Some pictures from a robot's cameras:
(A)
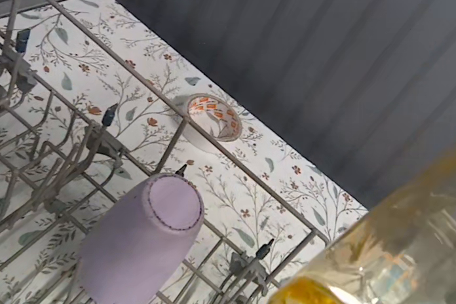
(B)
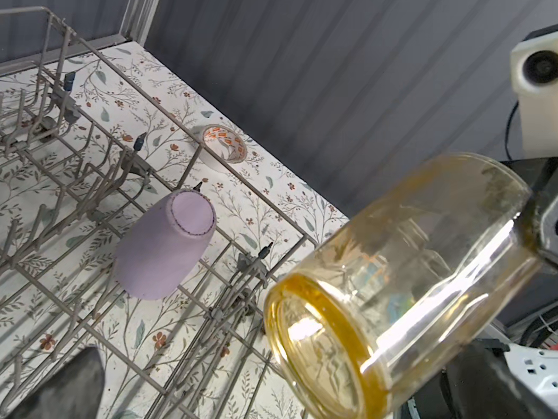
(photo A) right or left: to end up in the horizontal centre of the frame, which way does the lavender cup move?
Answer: right
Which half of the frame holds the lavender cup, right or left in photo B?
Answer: left
